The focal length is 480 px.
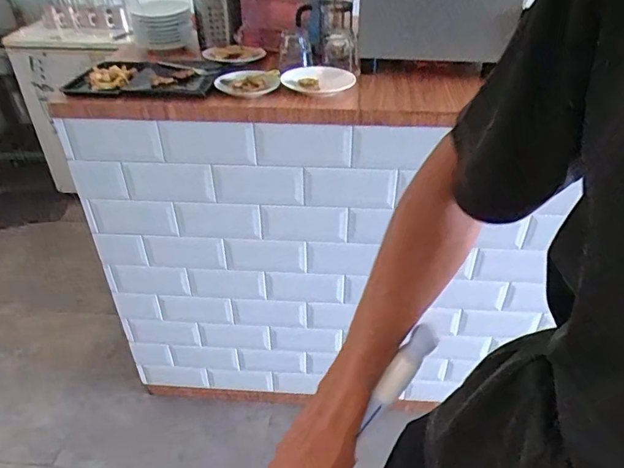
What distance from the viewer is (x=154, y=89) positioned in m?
1.002

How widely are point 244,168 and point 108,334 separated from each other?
1.097 meters

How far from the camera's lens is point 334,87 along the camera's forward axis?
0.998m

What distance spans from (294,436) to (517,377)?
0.680 ft

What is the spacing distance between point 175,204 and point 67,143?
0.259 m

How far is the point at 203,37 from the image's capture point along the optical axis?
118.3 cm

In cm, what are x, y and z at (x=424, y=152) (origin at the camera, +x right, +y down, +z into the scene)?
(23.0, -16.7, 98.7)

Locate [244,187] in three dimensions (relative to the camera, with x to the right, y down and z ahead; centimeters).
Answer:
(-14.9, -10.2, 106.5)

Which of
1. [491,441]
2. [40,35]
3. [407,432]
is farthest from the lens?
[40,35]

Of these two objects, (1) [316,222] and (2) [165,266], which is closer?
(1) [316,222]

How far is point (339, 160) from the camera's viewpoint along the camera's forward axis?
3.320 feet

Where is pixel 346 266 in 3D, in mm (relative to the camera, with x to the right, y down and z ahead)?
(85, 79, 1178)

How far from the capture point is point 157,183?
1.087 m

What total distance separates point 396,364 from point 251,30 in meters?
1.053

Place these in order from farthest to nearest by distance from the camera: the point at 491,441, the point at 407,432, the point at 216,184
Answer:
the point at 216,184, the point at 407,432, the point at 491,441

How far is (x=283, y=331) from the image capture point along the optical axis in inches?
52.40

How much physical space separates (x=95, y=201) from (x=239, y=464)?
834mm

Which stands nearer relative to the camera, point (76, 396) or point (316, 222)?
point (316, 222)

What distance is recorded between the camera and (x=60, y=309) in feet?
6.058

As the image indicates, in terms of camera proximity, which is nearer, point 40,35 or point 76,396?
point 76,396

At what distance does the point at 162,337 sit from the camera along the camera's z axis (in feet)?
4.545

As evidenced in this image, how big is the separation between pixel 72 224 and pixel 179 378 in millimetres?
1135

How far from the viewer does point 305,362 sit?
4.639ft
